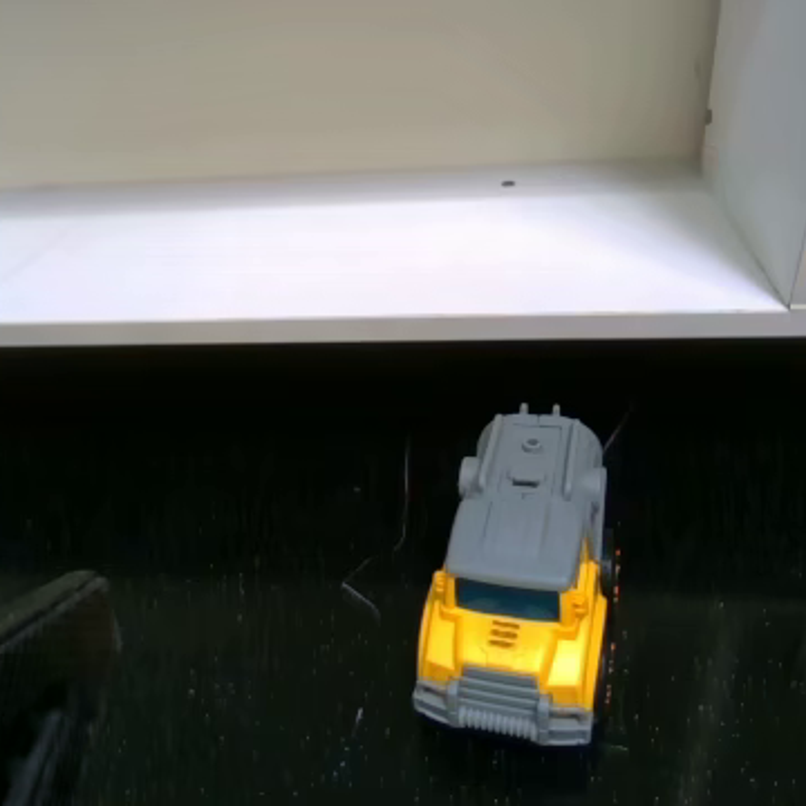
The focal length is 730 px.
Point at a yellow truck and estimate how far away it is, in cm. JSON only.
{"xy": [518, 596], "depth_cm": 21.9}
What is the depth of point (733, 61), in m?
0.354
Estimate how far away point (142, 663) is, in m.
0.279
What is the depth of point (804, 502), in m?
0.326
